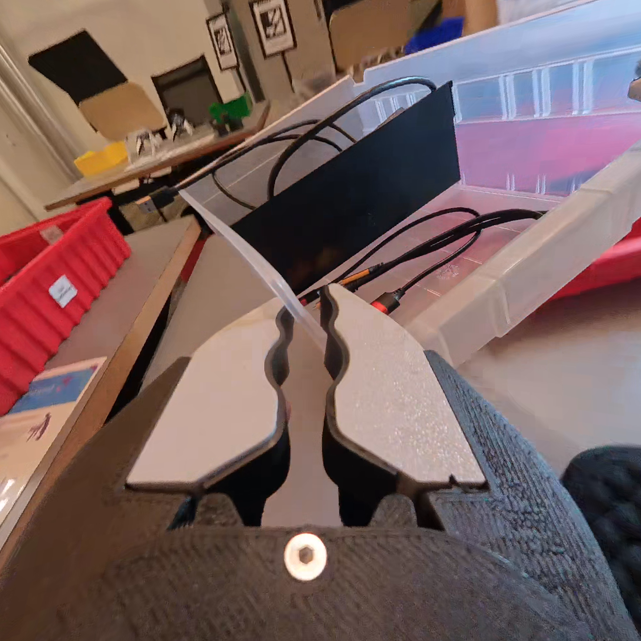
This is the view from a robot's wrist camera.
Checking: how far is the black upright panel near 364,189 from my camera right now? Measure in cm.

It's roughly 24.4cm from the lens.

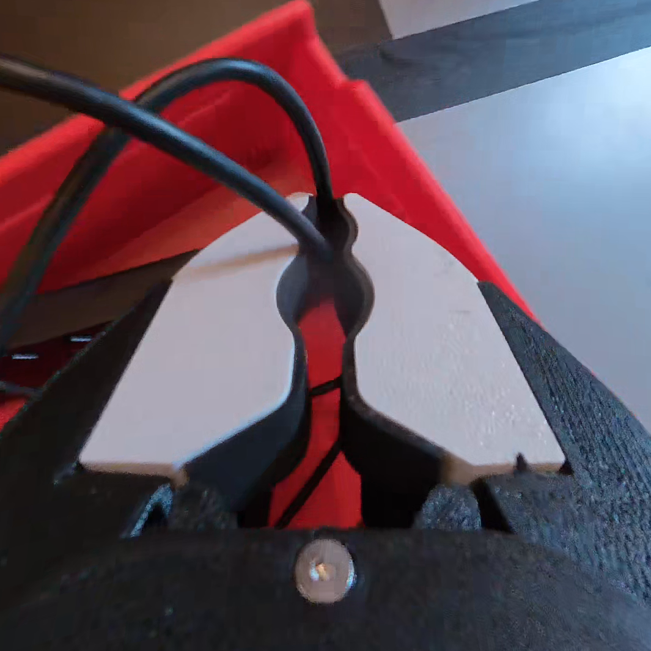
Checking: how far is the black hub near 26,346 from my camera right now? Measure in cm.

It's roughly 20.1cm from the lens.

